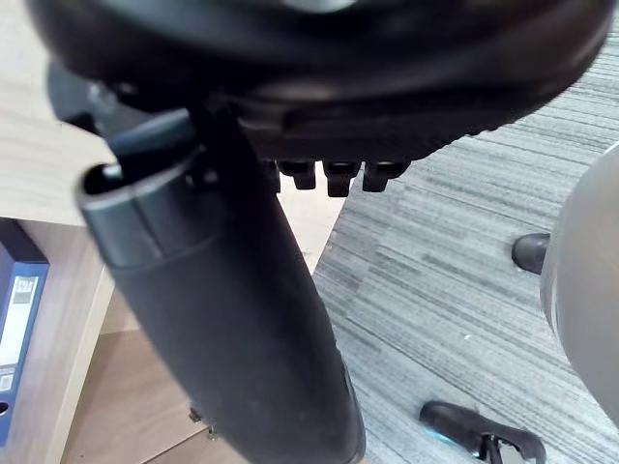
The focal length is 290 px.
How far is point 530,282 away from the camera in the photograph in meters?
0.51

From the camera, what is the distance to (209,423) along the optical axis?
0.07m

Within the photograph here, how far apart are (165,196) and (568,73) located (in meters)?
0.07

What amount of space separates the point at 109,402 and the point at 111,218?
71.4cm

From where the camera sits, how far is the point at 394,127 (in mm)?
61

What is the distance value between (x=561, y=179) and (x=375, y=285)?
0.38 meters

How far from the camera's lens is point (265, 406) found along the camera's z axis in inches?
2.48

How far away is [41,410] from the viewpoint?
366 mm

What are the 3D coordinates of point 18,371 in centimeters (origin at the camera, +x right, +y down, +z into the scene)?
(-42.6, 19.6, 40.6)

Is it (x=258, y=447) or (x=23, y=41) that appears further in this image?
(x=23, y=41)

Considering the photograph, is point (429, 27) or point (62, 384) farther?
point (62, 384)

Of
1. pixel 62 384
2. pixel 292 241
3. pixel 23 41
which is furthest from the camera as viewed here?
pixel 62 384

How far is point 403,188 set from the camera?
629 mm

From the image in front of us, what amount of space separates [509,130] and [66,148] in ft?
2.12

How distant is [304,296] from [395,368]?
623 mm

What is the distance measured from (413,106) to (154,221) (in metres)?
0.05

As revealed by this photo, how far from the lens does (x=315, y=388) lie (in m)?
0.07

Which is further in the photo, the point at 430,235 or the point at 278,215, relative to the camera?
the point at 430,235

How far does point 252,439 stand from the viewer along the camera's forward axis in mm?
67

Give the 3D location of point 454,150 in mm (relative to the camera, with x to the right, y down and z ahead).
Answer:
(276, -170, 585)

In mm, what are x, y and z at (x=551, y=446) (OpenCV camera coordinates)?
(388, 348, 471)

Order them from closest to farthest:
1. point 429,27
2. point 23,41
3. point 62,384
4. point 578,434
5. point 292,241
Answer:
point 429,27, point 292,241, point 23,41, point 62,384, point 578,434

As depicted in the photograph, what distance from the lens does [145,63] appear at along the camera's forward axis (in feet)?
0.14
